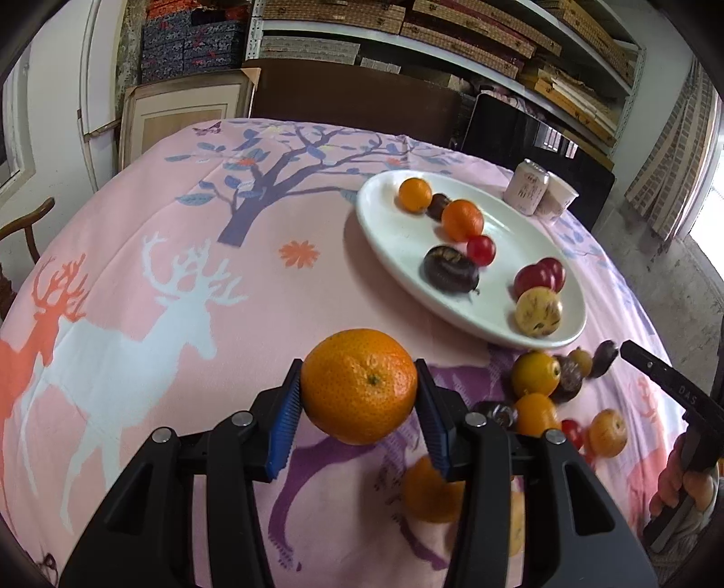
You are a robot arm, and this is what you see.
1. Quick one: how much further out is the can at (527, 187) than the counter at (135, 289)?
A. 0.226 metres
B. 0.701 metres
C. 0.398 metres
A. 0.226 metres
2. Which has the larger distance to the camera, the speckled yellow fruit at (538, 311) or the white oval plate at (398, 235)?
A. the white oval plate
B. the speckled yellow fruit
A. the white oval plate
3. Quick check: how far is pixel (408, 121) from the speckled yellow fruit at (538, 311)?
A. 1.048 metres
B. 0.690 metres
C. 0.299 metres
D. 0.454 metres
A. 1.048 metres
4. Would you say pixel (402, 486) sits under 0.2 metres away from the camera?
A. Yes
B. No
A. Yes
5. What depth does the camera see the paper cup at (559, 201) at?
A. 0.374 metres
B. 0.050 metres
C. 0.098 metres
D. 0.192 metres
A. 0.374 metres
